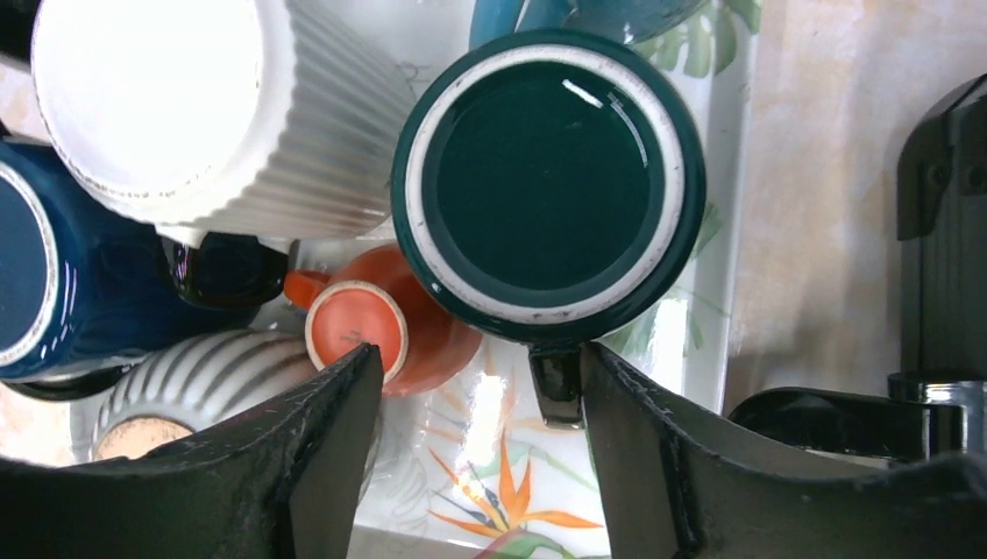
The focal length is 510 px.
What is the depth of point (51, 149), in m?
0.169
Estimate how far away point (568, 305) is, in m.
0.124
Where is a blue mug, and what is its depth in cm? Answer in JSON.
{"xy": [93, 309], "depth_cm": 16.4}
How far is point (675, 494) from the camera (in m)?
0.075
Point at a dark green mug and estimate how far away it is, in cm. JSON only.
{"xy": [549, 185], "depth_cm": 12.5}
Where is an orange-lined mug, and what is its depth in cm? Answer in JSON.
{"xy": [371, 305], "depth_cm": 16.9}
